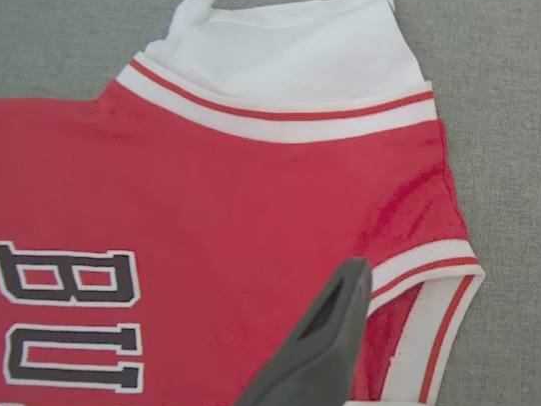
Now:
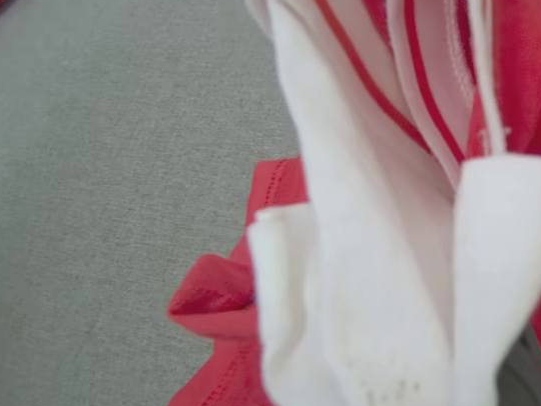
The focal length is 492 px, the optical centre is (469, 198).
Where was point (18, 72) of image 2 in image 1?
out of view
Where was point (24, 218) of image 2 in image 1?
out of view
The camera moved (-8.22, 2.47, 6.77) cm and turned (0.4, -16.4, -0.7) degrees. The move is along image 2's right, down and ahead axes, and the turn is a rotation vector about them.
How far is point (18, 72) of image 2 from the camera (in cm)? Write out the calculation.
Match in image 1: out of view, so can't triangulate
Depth ≈ 33.5 cm
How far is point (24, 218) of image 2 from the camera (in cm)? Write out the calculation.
Match in image 1: out of view, so can't triangulate
Depth ≈ 26.8 cm
